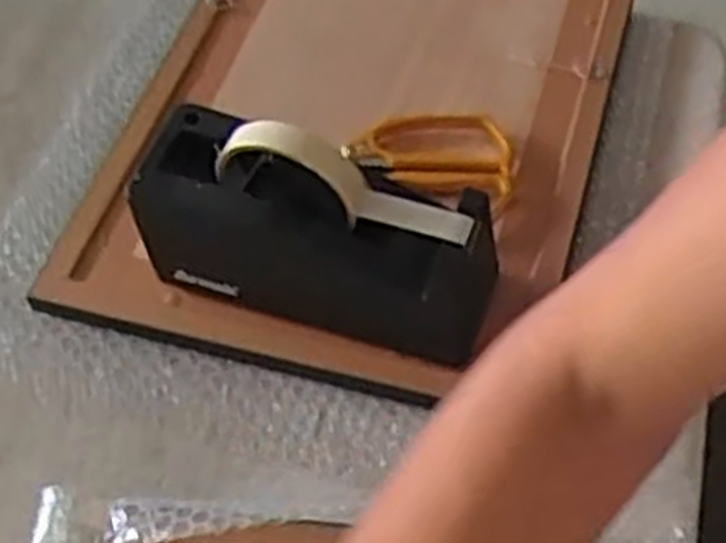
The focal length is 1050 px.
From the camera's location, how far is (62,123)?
0.770 metres

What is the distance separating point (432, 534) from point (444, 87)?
0.435m

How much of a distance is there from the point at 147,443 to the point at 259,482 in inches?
2.89

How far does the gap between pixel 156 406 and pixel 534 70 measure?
0.353 metres

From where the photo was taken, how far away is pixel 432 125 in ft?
2.391

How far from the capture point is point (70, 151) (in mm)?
760

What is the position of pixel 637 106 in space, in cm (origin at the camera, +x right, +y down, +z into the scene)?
(20.5, -12.4, 77.6)

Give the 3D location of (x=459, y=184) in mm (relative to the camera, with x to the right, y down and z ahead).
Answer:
(64, -58, 696)

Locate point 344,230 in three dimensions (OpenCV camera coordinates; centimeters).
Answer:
(-1.0, -2.3, 59.0)

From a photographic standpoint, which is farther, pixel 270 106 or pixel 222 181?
pixel 270 106

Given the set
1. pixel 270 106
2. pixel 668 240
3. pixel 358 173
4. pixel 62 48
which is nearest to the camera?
pixel 668 240

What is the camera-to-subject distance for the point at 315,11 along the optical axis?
805 millimetres

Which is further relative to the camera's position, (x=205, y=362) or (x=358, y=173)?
(x=205, y=362)

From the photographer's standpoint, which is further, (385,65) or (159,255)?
(385,65)

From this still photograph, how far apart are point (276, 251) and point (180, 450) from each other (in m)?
0.133

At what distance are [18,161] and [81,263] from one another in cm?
13.2

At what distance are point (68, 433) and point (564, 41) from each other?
442 millimetres

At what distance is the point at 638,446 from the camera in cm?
36.8

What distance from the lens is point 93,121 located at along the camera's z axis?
771mm

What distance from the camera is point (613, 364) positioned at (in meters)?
0.334

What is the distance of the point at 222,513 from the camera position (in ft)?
1.859

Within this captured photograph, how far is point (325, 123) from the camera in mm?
724

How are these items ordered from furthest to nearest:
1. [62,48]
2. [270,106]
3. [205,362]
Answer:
1. [62,48]
2. [270,106]
3. [205,362]
